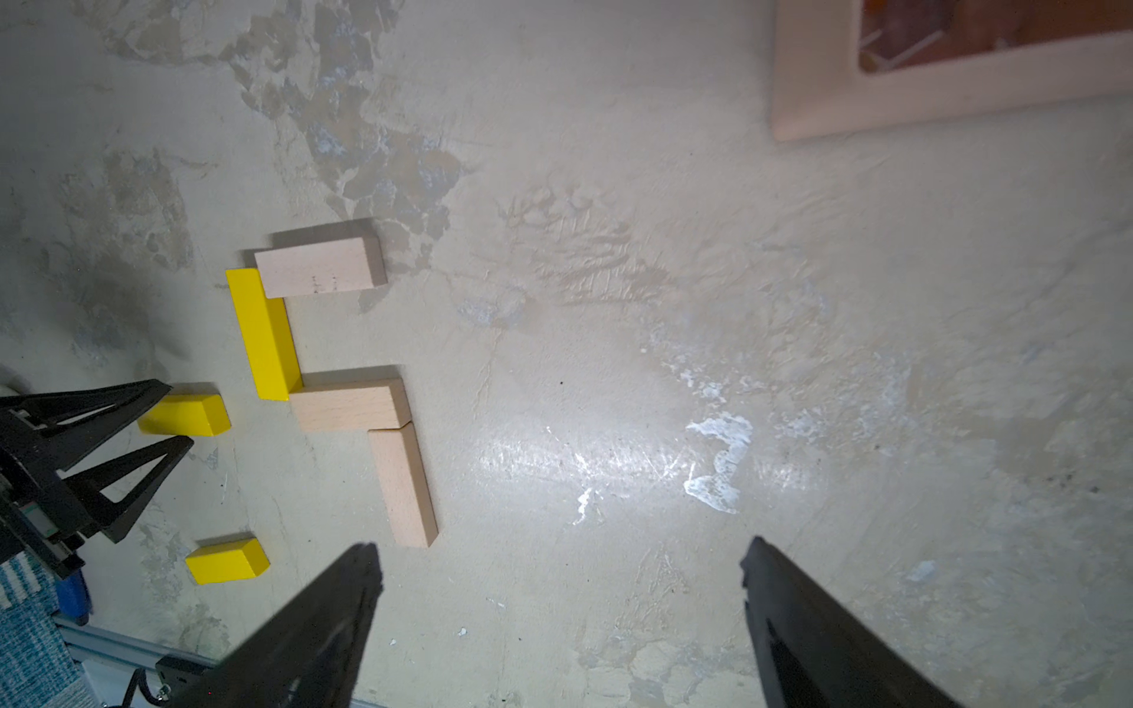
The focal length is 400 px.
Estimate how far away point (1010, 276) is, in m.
0.179
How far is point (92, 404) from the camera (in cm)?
26.9
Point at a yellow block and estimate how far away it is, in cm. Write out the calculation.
Location: (261, 313)
Opposite edges: (243, 338), (289, 327)
Apparent size = √((289 − 243)² + (338 − 327)²) = 47 px
True size ≈ 3.2 cm
Distance from the camera = focal length × true size / apparent size = 400 × 3.2 / 47 = 27.2 cm
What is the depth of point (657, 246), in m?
0.213
